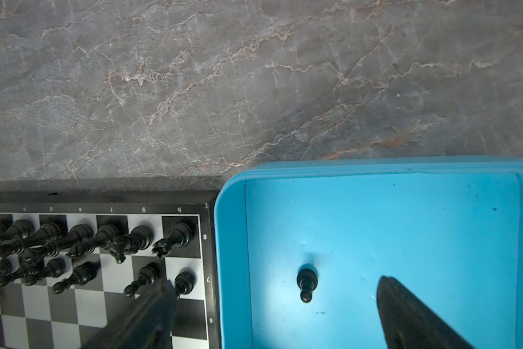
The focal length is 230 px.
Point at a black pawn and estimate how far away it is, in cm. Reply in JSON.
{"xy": [306, 283], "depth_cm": 16.2}
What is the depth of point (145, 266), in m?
0.186
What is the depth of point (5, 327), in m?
0.223
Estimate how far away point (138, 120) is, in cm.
19.5
